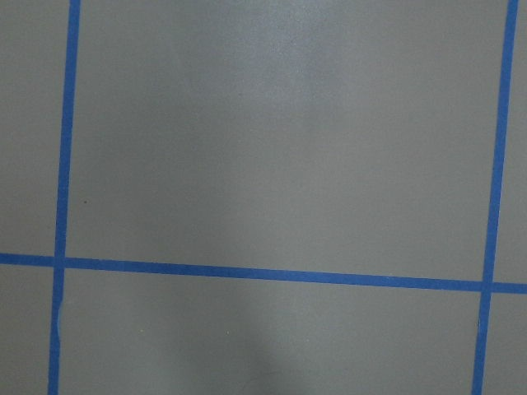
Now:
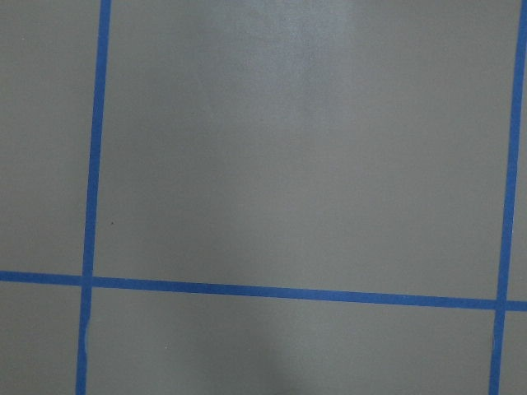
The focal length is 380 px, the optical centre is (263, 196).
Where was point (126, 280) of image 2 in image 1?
[100, 261]
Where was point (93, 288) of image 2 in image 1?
[66, 269]
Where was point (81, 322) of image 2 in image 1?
[53, 305]
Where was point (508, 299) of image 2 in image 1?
[494, 280]
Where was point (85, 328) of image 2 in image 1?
[58, 311]
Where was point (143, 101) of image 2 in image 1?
[117, 74]
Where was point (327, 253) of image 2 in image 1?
[309, 233]
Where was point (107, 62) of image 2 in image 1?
[79, 33]
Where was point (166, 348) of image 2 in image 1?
[143, 331]
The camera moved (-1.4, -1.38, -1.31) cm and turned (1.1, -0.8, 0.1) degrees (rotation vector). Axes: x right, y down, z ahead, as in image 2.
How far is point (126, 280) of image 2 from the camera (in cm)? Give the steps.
Same point in image 1: (100, 261)
Lens distortion: small
Corrected for the turn = (100, 261) rotated by (-1.1, 0.8, -0.1) degrees = (106, 268)
Disparity in x = 106 - 126 = -20 px
Pixels from centre = 106 - 263 = -157 px
Depth = (focal length * move right - pixels from centre * move ahead) / disparity = (380 * (-1.4) - (-157) * (-1.31)) / (-20) = (-532 - 205.67) / (-20) = -737.67 / (-20) = 36.9 cm
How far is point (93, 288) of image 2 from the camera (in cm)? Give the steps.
Same point in image 1: (66, 269)
Lens distortion: small
Corrected for the turn = (66, 269) rotated by (-1.1, 0.8, -0.1) degrees = (72, 276)
Disparity in x = 72 - 93 = -21 px
Pixels from centre = 72 - 263 = -191 px
Depth = (focal length * move right - pixels from centre * move ahead) / disparity = (380 * (-1.4) - (-191) * (-1.31)) / (-21) = (-532 - 250.21) / (-21) = -782.21 / (-21) = 37.2 cm
